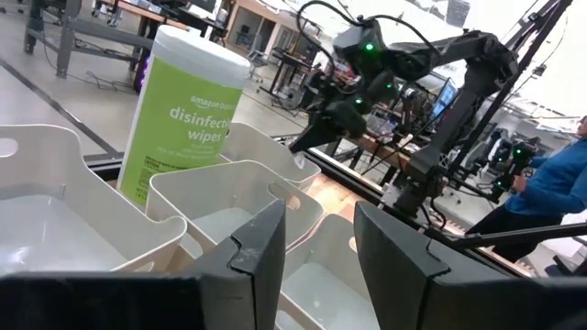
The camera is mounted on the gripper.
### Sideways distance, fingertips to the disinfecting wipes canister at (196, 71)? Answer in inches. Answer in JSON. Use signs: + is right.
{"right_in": -4.3}

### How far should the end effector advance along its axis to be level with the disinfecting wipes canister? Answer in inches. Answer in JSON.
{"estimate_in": 8.4}

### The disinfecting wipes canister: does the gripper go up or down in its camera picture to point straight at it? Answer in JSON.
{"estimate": "up"}

